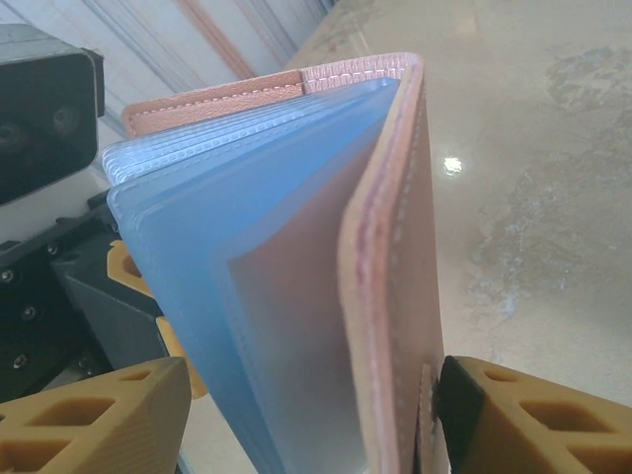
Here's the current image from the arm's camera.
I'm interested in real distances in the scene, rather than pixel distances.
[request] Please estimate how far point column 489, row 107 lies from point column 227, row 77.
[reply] about 47.9 cm
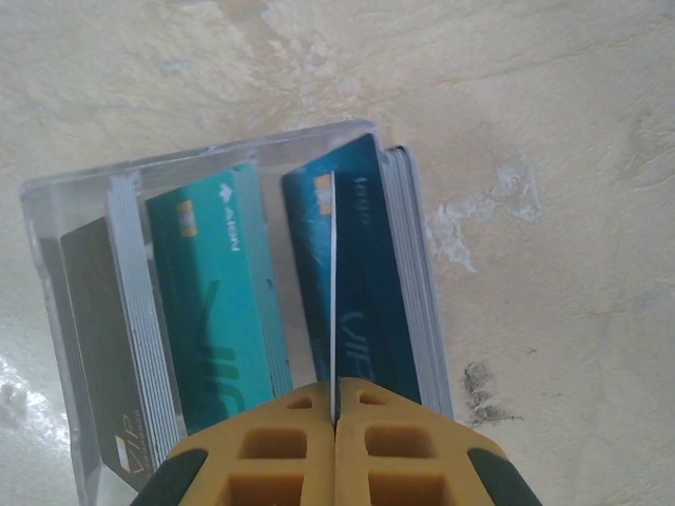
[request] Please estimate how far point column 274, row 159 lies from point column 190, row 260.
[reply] about 5.3 cm
